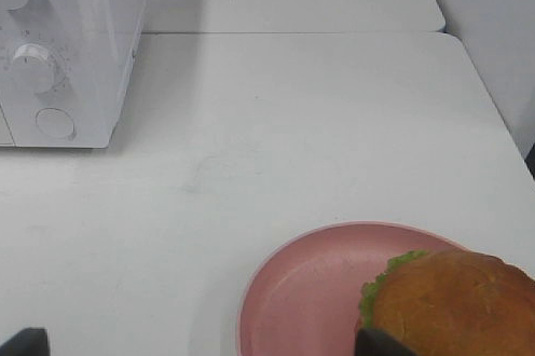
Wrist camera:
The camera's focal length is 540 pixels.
- the round button located at x=55, y=122 physical width: 35mm
- est. distance the round pink plate located at x=300, y=310 to the burger located at x=469, y=313: 132mm
- the round button located at x=55, y=122 compared to the round pink plate located at x=300, y=310, nearer: The round pink plate
